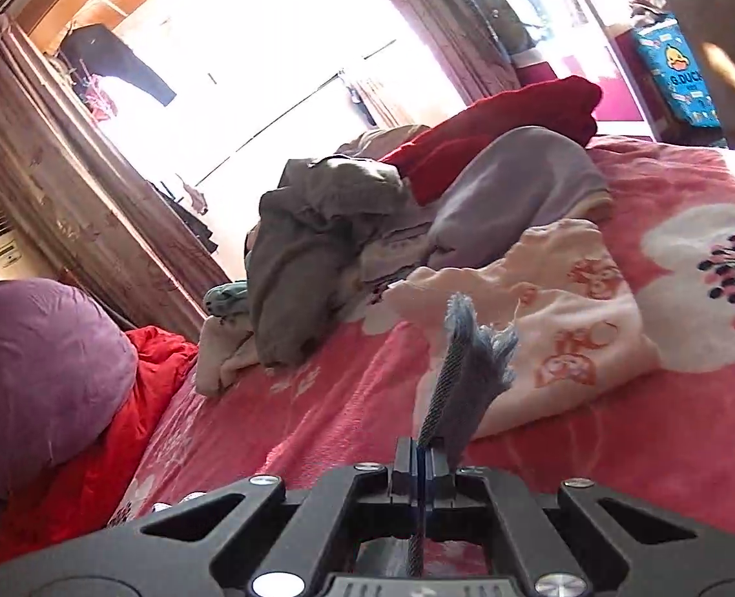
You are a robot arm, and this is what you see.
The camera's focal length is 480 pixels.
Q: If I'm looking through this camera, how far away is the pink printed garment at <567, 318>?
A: Around 10.7in.
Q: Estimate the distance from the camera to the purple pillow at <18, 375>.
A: Around 24.5in.
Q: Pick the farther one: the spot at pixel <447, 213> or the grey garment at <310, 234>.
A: The grey garment at <310, 234>.
